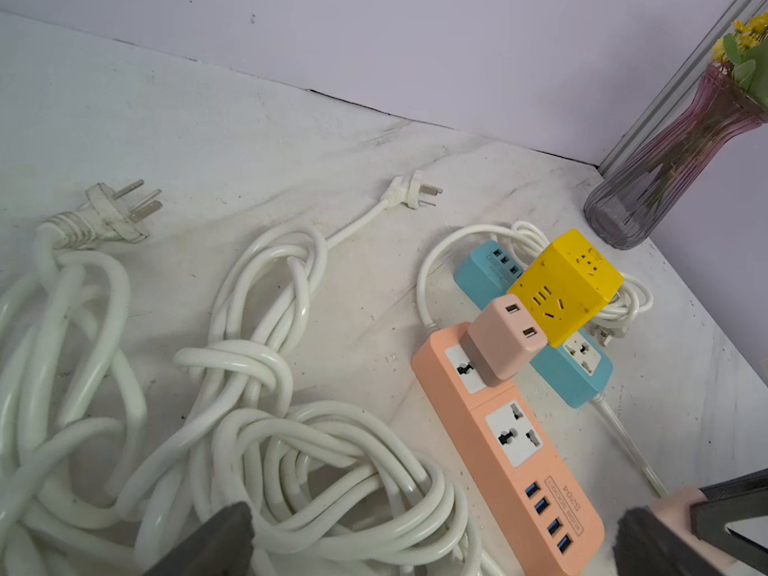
Operator: A mislabeled point sits on the plug at (102,220) although it was supposed to mark the yellow cube socket at (569,284). Is the mistake an offset to the right or left?
Robot: left
Operator: Using column numbers that increase to the right, is the column of the plug at (102,220) the bigger number compared with the yellow cube socket at (569,284)?
Robot: no
